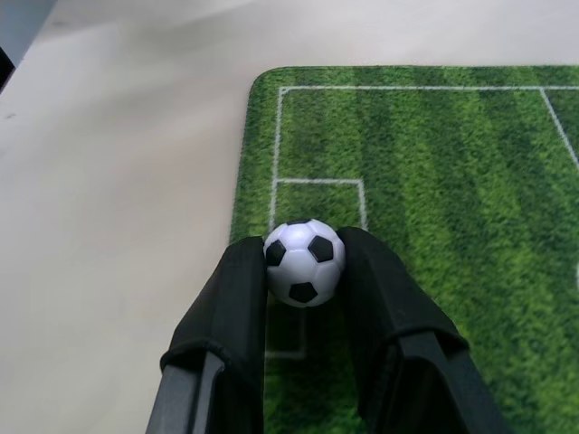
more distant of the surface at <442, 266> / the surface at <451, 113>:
The surface at <451, 113>
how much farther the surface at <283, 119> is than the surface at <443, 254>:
28 mm
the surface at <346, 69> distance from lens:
147 mm
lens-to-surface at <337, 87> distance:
142 mm
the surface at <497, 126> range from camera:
132 mm
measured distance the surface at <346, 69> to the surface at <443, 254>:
87 mm
